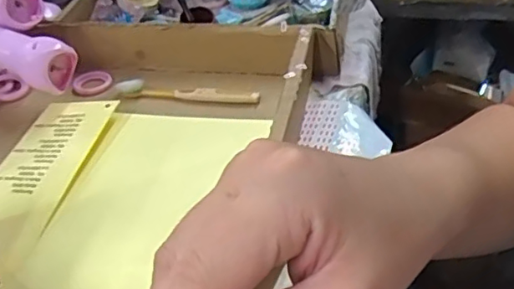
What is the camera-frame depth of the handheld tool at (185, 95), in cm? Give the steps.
Edge pixels: (113, 87), (259, 98)
Physical span across the view: about 13.7 cm
Span in pixels = sqrt((259 - 113)^2 + (98 - 87)^2) = 146 px
Focal length: about 570 px
Depth = focal length * physical span / span in pixels = 570 * 13.7 / 146 = 53.5 cm
